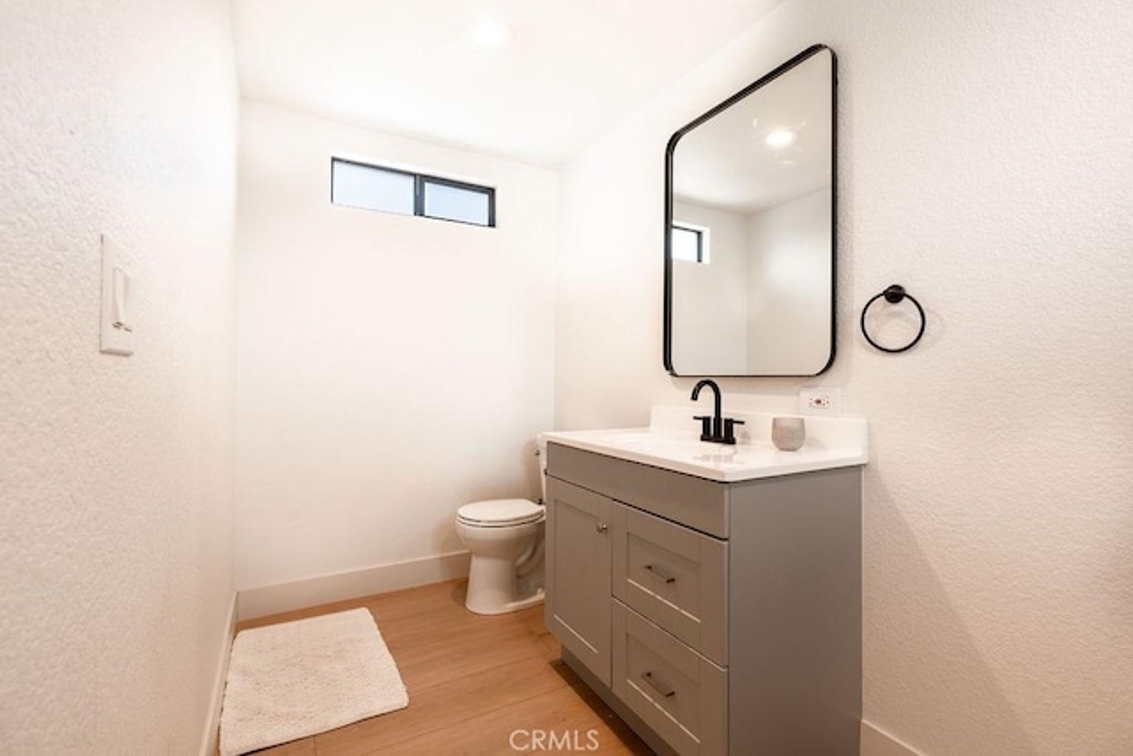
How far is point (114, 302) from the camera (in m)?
0.69
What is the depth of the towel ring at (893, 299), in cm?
151.8
